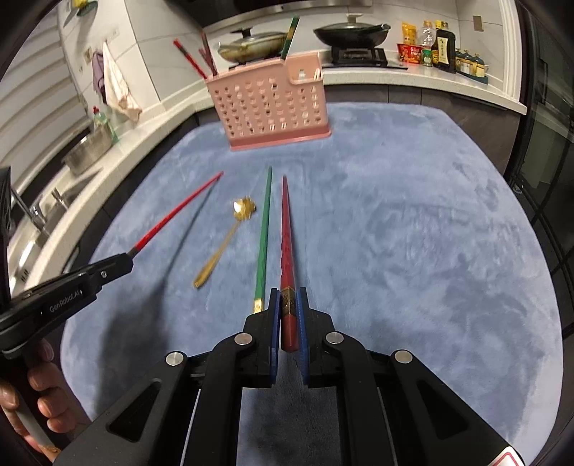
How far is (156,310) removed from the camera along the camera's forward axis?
0.202m

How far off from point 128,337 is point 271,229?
20.9 cm

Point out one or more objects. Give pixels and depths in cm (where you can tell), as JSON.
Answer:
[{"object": "basket", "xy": [269, 108], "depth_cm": 30.9}, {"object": "dark red chopstick", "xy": [286, 229]}]

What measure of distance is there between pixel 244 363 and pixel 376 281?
0.142 metres

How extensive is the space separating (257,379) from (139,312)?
0.218 metres

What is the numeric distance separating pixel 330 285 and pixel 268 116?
0.285 m

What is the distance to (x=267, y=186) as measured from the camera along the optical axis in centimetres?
28.6

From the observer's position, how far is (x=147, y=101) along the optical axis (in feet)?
2.084

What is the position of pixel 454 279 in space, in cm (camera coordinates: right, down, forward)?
(14.9, 3.4, 15.7)

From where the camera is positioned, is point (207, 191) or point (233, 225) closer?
point (233, 225)

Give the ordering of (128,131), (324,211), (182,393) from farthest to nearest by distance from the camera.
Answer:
(128,131) > (324,211) > (182,393)

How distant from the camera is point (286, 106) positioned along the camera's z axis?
1.000 feet

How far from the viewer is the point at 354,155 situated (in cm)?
29.8

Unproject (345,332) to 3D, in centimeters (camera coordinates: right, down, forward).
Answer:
(4.4, 7.0, 15.7)

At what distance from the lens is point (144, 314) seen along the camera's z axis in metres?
0.202

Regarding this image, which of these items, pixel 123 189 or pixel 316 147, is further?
pixel 123 189

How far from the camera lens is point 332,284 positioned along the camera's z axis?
0.186m

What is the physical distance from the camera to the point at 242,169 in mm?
330
